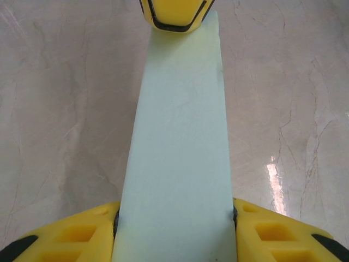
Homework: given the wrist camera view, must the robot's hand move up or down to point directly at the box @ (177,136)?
Up, in its own frame.
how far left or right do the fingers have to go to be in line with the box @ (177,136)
0.2 cm right, more or less.
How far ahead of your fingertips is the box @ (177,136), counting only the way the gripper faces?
Looks like 1.1 cm.
